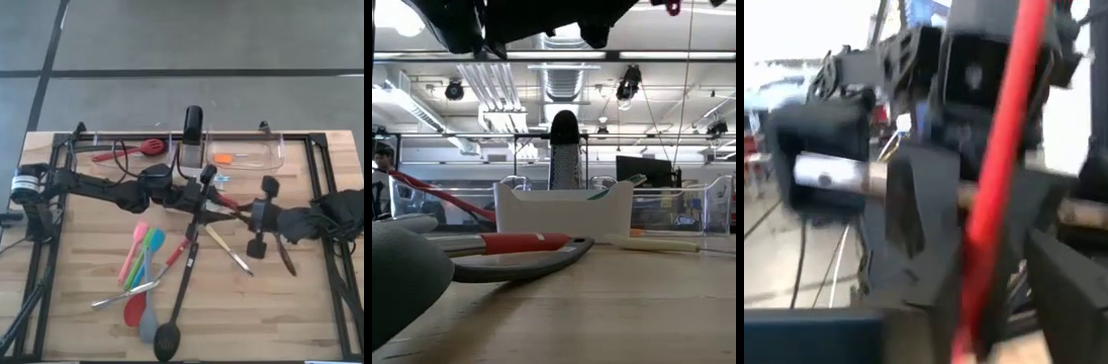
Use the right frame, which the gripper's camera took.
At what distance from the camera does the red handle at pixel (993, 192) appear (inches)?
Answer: about 3.9 in
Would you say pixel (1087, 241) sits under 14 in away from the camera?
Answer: yes
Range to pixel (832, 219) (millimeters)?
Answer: about 177 mm
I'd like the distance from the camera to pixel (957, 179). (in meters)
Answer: about 0.137 m
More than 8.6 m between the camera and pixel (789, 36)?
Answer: no
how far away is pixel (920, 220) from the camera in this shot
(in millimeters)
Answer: about 130 mm
